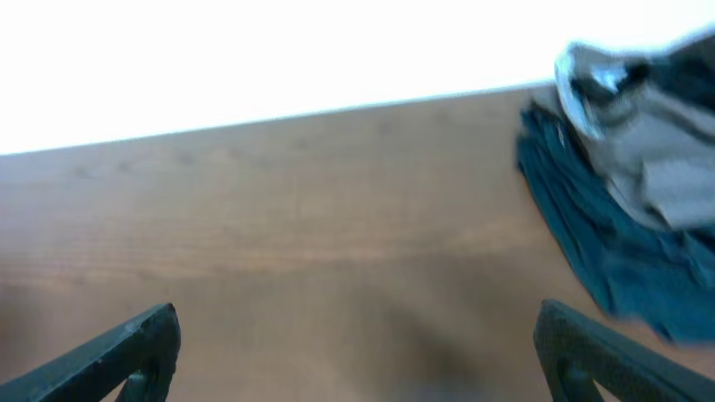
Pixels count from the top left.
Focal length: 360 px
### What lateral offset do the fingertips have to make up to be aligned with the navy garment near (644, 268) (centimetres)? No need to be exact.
24 centimetres right.

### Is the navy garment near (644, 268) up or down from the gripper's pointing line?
Down.

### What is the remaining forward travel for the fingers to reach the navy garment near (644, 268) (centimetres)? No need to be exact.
Around 18 centimetres.

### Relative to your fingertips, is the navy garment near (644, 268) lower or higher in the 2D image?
Higher.

